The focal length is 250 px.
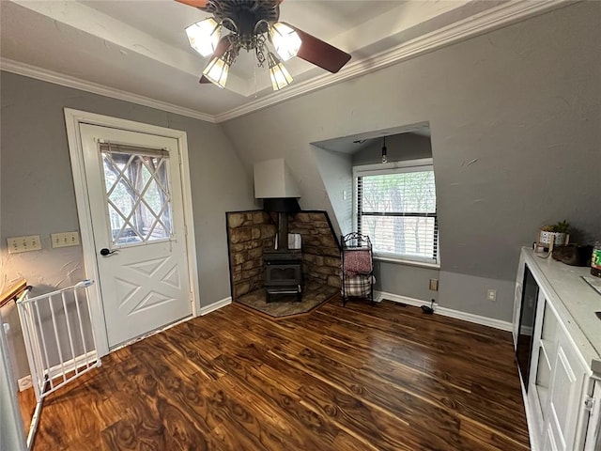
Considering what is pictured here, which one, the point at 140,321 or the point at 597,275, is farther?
the point at 140,321

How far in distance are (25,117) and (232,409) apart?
2.54 metres

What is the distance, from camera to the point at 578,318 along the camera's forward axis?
3.27 ft

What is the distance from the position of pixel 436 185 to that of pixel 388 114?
0.80 metres

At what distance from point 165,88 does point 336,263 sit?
2.87m

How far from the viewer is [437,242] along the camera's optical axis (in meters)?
2.99

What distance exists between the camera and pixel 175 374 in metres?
2.05

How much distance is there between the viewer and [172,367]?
6.98 ft

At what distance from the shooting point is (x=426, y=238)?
10.0ft

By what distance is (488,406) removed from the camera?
166 cm

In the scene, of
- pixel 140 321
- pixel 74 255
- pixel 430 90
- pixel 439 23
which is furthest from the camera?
pixel 140 321

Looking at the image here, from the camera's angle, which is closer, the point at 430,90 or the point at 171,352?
the point at 430,90

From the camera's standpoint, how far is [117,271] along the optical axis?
7.80 ft

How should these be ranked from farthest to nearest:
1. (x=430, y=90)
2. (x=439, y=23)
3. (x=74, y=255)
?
(x=74, y=255)
(x=430, y=90)
(x=439, y=23)

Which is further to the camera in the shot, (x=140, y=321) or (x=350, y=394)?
(x=140, y=321)

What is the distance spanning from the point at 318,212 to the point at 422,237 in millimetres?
1327

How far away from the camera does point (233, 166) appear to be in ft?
10.7

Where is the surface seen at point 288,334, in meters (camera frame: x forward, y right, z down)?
(2.58, -0.12, 1.12)

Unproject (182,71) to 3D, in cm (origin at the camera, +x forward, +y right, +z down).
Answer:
(189, -89, -115)

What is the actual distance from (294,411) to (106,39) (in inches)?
102

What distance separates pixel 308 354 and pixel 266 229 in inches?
79.0

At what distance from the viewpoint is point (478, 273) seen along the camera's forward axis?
2.67 m

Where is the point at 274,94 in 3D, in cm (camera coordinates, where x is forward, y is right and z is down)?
(228, -23, -119)
